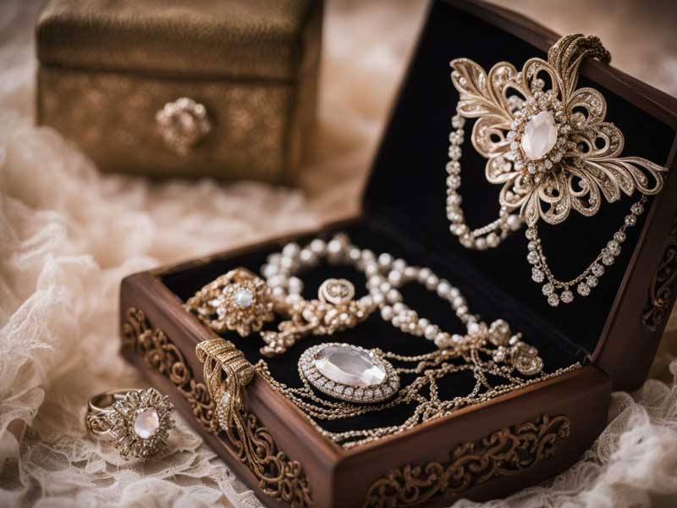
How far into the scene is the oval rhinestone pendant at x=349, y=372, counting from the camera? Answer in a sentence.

Seen from the camera, the oval rhinestone pendant at x=349, y=372 lies at a depth of 36.1 centimeters.

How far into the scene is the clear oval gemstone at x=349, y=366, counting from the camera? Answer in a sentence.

Seen from the camera, the clear oval gemstone at x=349, y=366 lies at a depth of 36.4 centimeters.

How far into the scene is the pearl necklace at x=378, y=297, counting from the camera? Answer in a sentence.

Seen from the camera, the pearl necklace at x=378, y=297 lies at a depth of 40.6 centimeters.

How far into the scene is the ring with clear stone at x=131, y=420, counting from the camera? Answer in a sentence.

Seen from the camera, the ring with clear stone at x=131, y=420 lies at a depth of 36.5 centimeters.

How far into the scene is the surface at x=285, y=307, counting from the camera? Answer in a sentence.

Seen from the camera, the surface at x=285, y=307 lies at a depth of 39.9 centimeters.

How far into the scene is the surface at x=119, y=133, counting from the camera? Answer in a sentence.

Seen from the camera, the surface at x=119, y=133 lies at a depth of 48.4 centimeters.

